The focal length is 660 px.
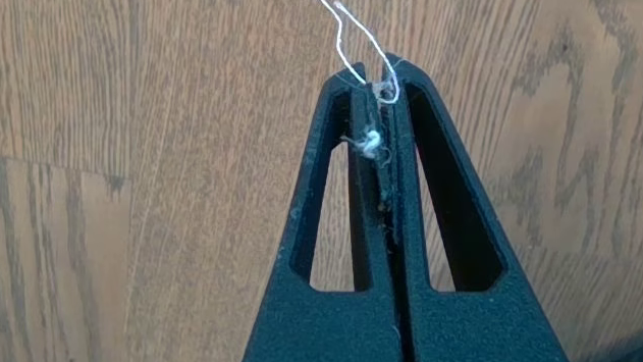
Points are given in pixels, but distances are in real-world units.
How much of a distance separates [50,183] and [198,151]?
0.391 feet

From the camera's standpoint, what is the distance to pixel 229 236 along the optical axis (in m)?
0.517

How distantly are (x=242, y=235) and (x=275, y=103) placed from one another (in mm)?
114

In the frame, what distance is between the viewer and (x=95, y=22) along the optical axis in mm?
439

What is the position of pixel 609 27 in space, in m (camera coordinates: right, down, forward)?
(0.190, -0.102, 0.429)

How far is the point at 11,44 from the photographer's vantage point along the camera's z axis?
44.8 cm

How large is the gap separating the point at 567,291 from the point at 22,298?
17.41 inches

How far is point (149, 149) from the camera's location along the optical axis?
19.05 inches

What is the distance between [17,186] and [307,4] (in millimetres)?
264

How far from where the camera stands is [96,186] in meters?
0.500

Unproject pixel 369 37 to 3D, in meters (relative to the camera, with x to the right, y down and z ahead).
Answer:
(0.032, -0.097, 0.438)

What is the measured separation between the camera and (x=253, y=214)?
20.00 inches

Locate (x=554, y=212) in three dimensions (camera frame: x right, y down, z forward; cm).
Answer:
(17.3, 2.3, 49.6)

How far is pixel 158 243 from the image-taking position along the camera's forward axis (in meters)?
0.523

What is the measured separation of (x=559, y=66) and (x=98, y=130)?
0.328 meters

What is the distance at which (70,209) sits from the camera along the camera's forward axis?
51.1cm

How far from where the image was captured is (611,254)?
20.13 inches

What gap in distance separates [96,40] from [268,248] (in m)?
0.202
